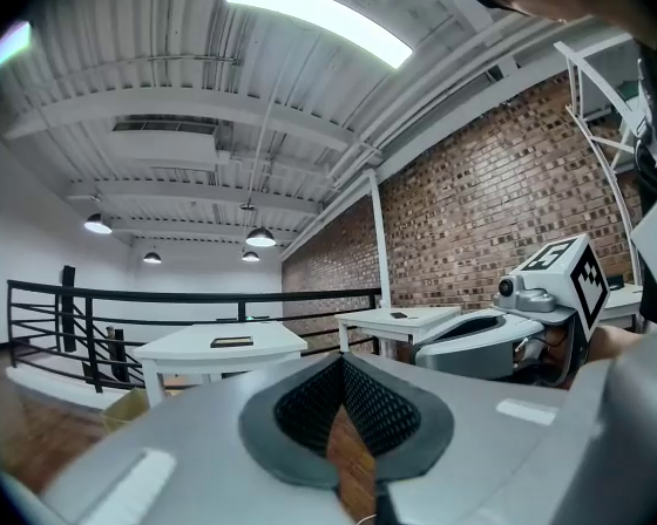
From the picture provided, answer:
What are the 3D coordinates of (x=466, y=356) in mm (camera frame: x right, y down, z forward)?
(104, 72, 102)

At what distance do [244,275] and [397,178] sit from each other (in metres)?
5.525

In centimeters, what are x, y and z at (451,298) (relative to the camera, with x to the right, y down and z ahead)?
(112.4, 32.8, 139.4)

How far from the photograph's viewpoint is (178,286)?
4.696 m

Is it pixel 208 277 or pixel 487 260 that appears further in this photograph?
pixel 208 277

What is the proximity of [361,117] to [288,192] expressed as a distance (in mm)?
2129

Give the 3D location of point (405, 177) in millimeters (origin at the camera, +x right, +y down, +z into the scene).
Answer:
(917, -1042, 1917)

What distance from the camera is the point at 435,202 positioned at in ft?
5.162

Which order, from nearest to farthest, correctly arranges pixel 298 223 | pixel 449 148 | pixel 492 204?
pixel 492 204 < pixel 449 148 < pixel 298 223

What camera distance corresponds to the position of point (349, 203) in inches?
117.39

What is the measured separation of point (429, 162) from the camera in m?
1.607

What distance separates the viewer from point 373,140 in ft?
6.742

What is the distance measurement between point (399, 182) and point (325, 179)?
54.59 inches

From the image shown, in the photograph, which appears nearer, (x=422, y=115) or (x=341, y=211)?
(x=422, y=115)

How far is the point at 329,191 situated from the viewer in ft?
11.770

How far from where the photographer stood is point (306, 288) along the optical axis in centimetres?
461.3

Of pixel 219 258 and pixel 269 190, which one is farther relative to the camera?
pixel 219 258

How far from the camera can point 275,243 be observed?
3239 millimetres

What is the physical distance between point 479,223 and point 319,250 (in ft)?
10.407

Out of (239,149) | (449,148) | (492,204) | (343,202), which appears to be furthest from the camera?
(343,202)

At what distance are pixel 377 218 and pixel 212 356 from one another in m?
2.089

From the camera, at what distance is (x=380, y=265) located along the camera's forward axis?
2.025 meters

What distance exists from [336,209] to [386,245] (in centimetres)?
157.1
